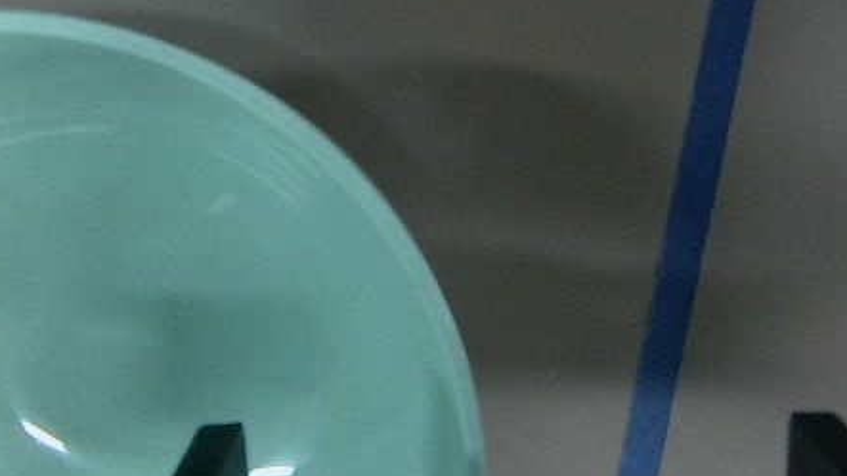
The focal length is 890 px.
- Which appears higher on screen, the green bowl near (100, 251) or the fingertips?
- The green bowl near (100, 251).
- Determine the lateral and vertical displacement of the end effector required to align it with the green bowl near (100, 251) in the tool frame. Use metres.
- Left by 0.089 m, then up by 0.024 m.
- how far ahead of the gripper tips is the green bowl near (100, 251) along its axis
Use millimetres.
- 39 mm.
